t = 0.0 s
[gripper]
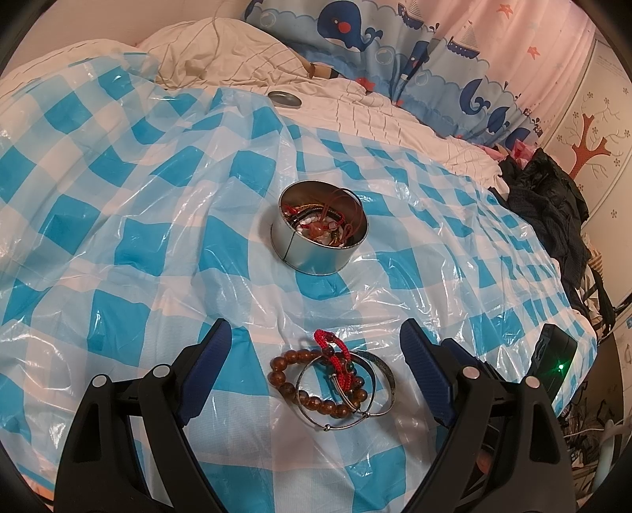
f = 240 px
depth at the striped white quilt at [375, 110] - 74.0 cm
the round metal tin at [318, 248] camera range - 22.7 cm
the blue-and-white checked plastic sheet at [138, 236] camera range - 19.6 cm
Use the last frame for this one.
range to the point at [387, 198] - 36.1 cm
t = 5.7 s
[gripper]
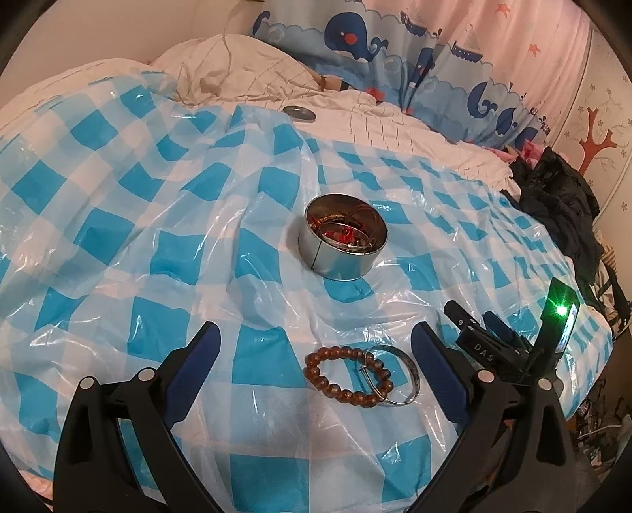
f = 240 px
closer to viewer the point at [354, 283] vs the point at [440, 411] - the point at [440, 411]
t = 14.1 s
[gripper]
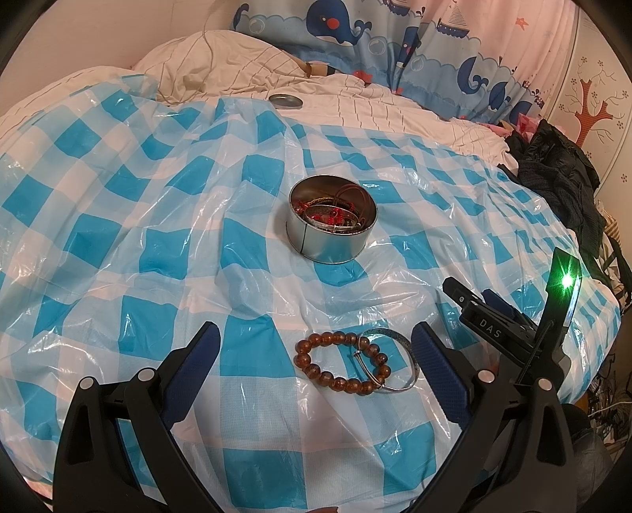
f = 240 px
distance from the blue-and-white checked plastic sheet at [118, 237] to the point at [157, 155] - 18.9 cm
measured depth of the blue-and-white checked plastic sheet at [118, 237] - 20.0 cm
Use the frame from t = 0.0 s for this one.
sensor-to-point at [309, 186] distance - 27.3 cm
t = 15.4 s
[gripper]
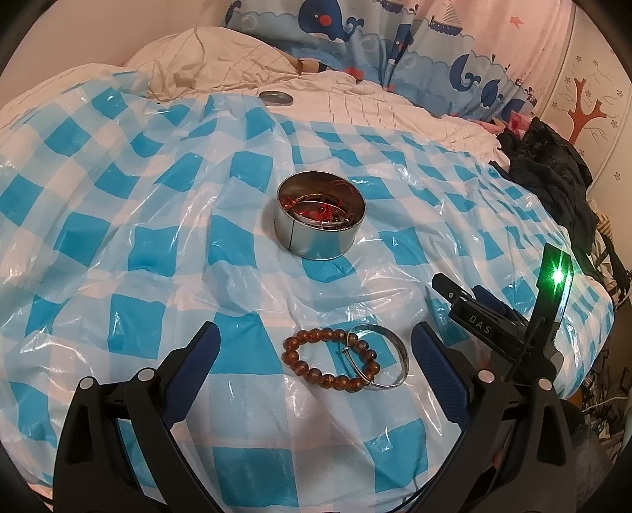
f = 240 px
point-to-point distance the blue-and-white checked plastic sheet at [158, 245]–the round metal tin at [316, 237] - 16.7 cm
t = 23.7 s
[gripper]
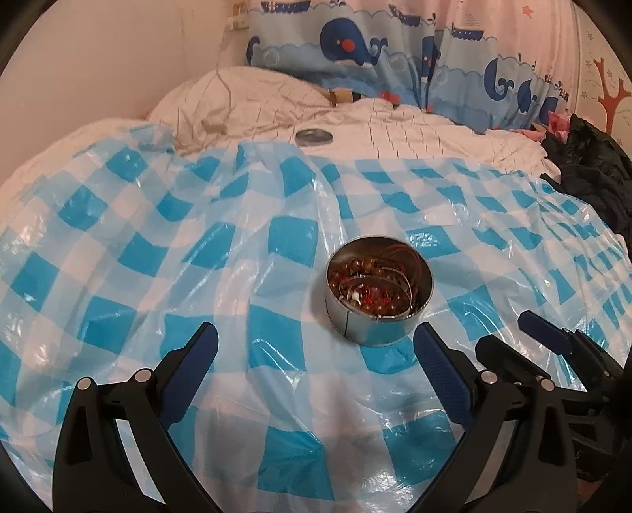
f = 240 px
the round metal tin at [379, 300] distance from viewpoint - 21.3 cm
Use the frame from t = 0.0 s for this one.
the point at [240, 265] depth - 21.5 cm
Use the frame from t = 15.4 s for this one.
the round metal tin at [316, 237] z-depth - 24.1 cm
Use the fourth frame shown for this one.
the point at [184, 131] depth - 34.7 cm
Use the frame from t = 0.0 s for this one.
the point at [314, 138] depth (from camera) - 44.4 cm
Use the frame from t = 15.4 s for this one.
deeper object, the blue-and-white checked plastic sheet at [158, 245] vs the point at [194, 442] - the blue-and-white checked plastic sheet at [158, 245]
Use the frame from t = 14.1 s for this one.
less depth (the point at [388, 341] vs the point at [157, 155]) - the point at [388, 341]
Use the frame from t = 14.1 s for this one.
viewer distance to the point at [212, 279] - 21.9 cm
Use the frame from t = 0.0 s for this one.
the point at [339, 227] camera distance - 27.6 cm
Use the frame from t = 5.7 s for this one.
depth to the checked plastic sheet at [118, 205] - 20.6 cm
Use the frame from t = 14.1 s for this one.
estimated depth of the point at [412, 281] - 25.9 cm
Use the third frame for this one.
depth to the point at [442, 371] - 7.8 cm
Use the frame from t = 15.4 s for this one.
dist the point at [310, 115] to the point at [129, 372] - 63.7 cm
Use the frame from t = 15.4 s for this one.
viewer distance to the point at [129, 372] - 13.0 cm
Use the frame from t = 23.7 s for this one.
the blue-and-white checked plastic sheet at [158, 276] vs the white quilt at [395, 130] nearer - the blue-and-white checked plastic sheet
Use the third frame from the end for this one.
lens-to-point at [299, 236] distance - 25.5 cm
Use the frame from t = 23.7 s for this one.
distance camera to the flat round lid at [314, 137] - 60.2 cm
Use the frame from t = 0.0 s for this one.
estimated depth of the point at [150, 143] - 28.1 cm
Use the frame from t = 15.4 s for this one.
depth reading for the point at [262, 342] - 17.0 cm
